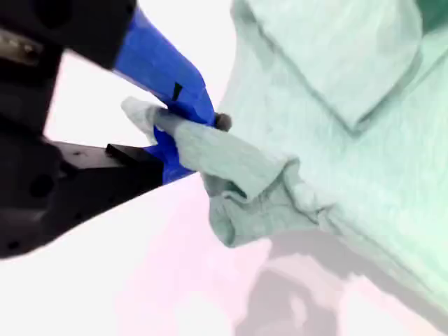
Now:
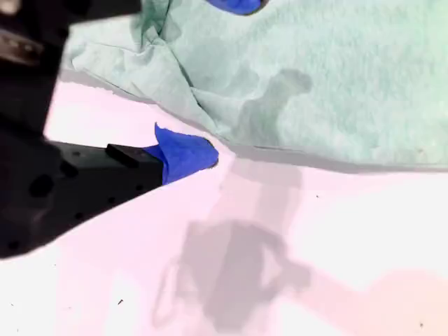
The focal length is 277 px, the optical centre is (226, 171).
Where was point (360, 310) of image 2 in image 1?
out of view
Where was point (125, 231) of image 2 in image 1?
out of view
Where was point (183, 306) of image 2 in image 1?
out of view
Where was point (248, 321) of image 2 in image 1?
out of view
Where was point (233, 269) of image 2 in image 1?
out of view
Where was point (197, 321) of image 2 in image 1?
out of view
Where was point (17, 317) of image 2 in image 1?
out of view
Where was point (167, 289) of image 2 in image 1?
out of view
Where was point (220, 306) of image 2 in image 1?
out of view
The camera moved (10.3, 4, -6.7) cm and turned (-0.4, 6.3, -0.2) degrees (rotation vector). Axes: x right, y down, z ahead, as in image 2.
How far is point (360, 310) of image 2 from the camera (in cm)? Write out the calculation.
Same point in image 1: out of view, so can't triangulate
Depth ~ 10.8 cm
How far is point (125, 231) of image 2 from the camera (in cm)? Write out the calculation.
Same point in image 1: out of view, so can't triangulate
Depth ~ 17.6 cm
